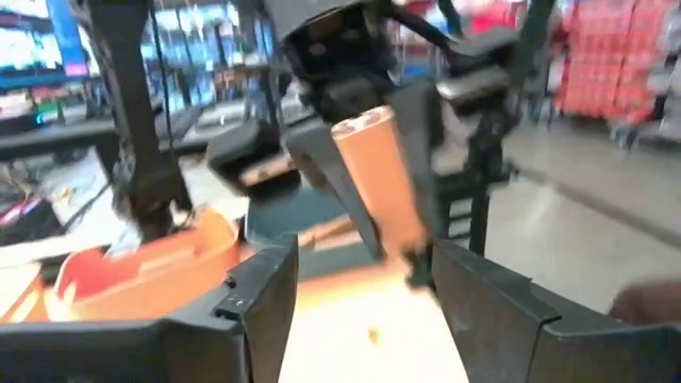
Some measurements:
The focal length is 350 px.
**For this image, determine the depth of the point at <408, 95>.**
About 18 cm

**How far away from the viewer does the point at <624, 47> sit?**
About 267 cm

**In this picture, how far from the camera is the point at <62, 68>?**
About 120 cm

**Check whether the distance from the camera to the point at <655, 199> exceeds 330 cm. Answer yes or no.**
No

